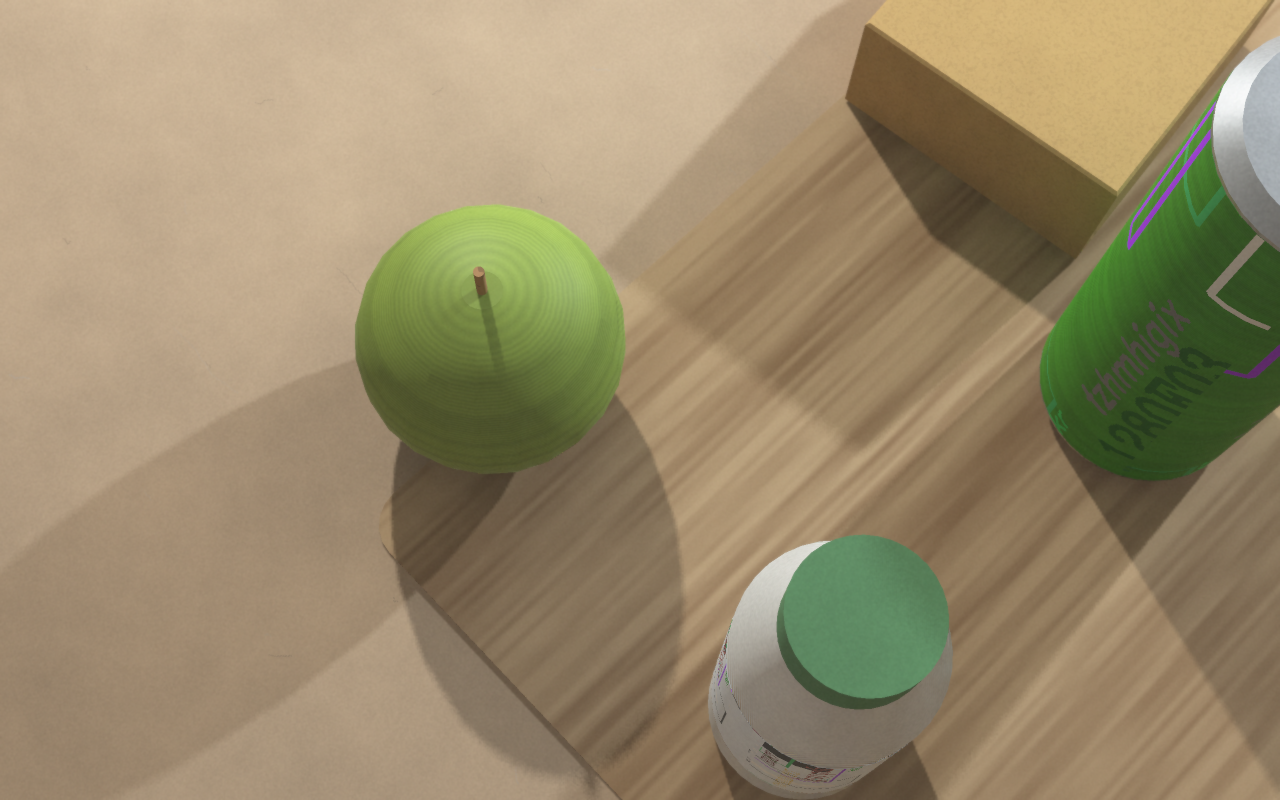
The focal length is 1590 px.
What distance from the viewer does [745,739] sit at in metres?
0.34

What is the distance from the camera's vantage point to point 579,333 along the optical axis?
363 millimetres

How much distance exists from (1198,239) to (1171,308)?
0.080 feet

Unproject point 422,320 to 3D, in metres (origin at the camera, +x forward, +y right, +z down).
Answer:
(0.357, -0.049, -0.018)

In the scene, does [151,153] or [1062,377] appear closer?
[1062,377]

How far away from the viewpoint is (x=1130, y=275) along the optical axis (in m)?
0.34

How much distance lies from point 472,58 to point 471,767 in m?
0.20

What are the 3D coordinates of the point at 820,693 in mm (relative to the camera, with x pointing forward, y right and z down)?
(291, 33, 54)

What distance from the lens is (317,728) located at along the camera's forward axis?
384mm

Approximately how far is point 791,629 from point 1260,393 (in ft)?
0.42

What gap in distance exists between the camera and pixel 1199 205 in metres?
0.30

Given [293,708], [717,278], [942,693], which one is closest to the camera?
[942,693]

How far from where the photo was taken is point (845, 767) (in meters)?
0.32

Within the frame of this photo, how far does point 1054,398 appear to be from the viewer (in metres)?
0.40

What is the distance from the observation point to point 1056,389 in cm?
39.9

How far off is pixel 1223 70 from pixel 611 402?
19.8cm

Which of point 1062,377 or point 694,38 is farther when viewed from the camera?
point 694,38

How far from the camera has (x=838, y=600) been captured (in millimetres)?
288

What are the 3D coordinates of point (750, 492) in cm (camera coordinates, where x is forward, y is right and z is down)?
(40.5, 2.8, 2.4)

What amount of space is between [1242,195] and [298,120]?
0.840 feet

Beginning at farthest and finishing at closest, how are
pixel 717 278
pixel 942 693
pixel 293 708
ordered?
pixel 717 278, pixel 293 708, pixel 942 693

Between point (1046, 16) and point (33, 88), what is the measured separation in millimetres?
275
